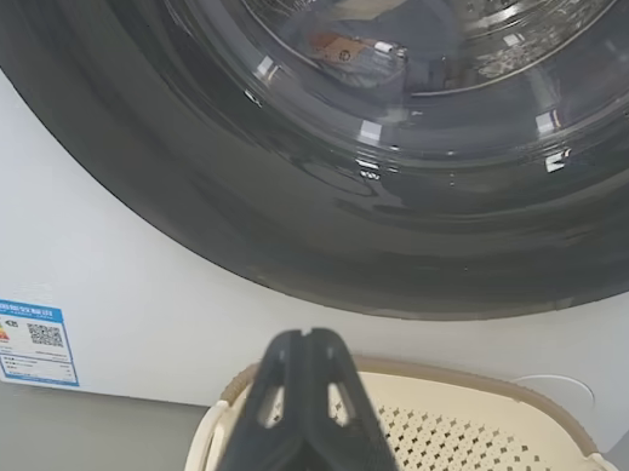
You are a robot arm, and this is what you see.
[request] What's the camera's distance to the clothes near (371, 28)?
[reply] roughly 41 cm
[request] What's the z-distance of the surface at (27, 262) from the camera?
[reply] roughly 42 cm
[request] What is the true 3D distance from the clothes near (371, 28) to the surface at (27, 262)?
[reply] roughly 29 cm
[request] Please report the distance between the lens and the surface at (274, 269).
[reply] roughly 36 cm
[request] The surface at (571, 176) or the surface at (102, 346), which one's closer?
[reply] the surface at (571, 176)
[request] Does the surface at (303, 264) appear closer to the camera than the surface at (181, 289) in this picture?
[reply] yes
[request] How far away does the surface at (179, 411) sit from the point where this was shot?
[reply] roughly 55 cm
